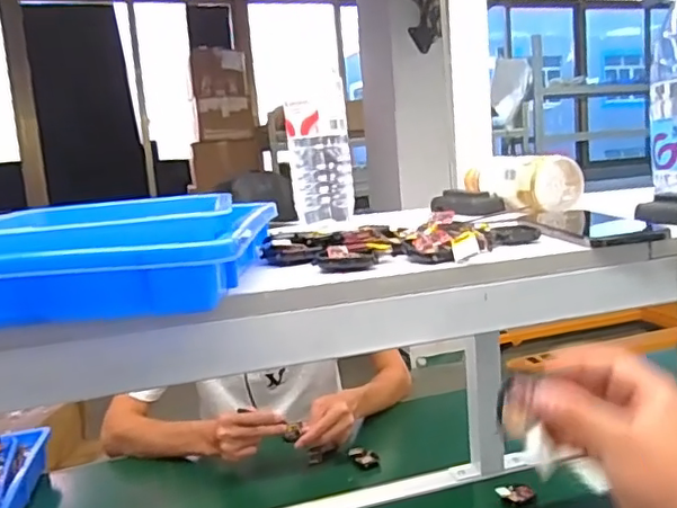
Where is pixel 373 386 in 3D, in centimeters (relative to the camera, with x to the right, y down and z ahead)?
(6.5, 24.0, 115.3)

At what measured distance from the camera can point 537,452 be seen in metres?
0.375

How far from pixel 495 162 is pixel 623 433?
46.5cm

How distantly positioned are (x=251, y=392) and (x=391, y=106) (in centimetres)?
190.5

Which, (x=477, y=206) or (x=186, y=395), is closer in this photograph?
(x=477, y=206)

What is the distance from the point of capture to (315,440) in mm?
988

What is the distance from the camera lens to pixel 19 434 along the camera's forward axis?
42.56 inches

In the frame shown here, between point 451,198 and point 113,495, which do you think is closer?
point 451,198

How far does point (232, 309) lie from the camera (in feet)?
1.413

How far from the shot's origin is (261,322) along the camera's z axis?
439 mm

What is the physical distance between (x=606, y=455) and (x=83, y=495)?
3.126 feet

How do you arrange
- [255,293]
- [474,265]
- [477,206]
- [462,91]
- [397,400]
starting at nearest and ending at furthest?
1. [255,293]
2. [474,265]
3. [477,206]
4. [462,91]
5. [397,400]

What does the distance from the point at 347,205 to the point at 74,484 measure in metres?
0.716

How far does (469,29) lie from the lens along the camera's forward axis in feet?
2.784

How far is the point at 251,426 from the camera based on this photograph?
978mm

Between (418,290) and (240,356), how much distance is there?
0.447ft

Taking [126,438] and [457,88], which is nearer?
[457,88]

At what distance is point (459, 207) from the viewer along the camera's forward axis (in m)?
0.740

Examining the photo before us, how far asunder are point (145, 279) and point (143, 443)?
2.695 ft

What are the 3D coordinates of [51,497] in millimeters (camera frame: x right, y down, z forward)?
(-454, 387, 1061)

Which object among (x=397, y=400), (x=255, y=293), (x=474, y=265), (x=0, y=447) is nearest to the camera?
(x=255, y=293)

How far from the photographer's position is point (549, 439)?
1.241 ft

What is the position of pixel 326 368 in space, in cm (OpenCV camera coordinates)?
(-2.3, 23.5, 131.4)
